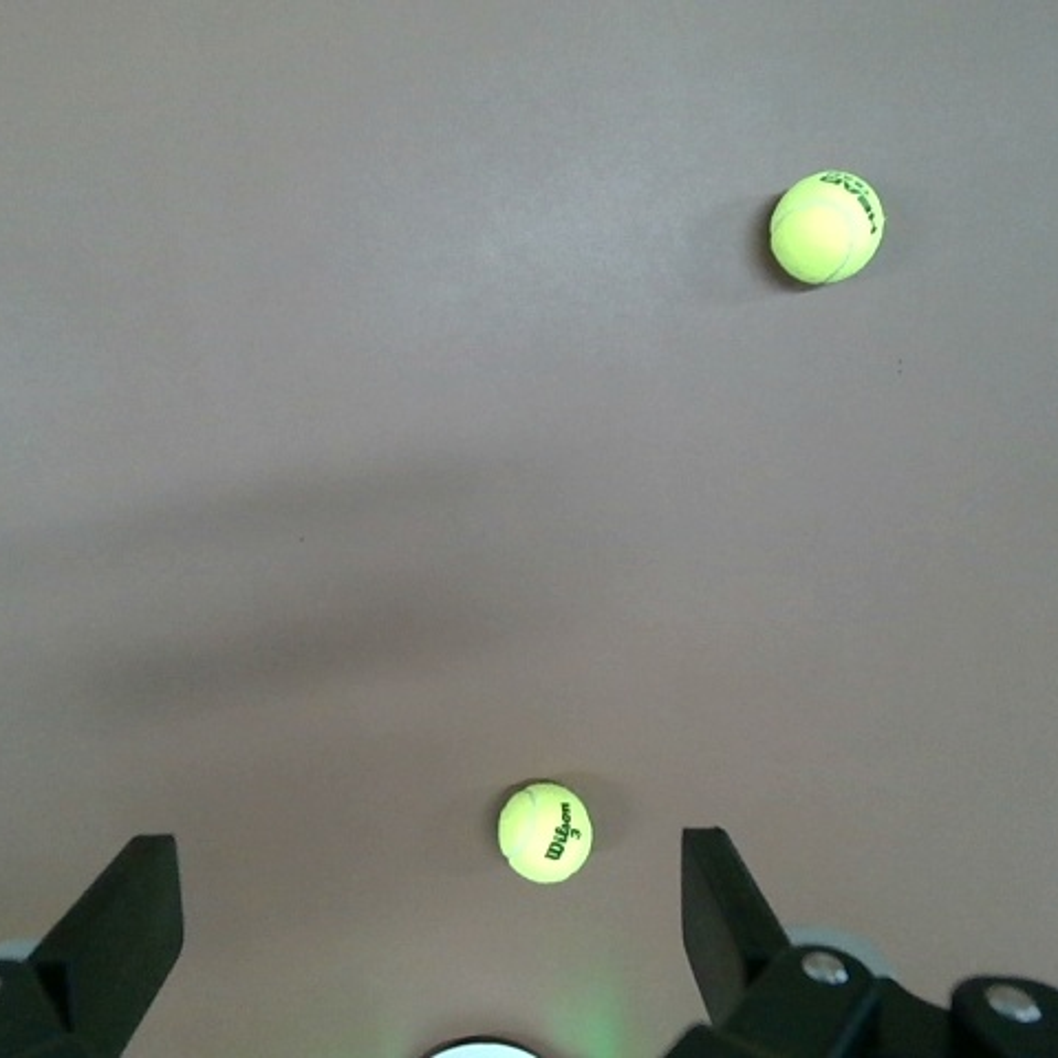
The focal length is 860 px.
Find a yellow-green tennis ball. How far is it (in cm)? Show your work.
Location: (827, 221)
Endpoints: (790, 190), (865, 265)
Size in pixels = sqrt((865 - 790)**2 + (265 - 190)**2) = 106 px
True size ~ 6.5 cm
Distance from the camera = focal length * true size / size in pixels = 860 * 6.5 / 106 = 52.7 cm
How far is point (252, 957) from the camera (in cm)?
67.6
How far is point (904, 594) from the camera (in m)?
0.62
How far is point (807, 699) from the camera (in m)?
0.64
